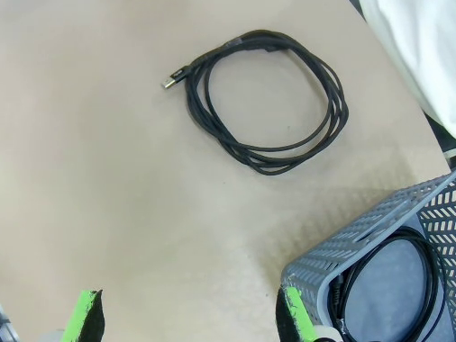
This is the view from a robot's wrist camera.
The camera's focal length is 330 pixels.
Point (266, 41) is 18 mm above the table.
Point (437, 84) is 38 mm above the table.
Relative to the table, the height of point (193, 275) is 0 mm.
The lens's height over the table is 342 mm.
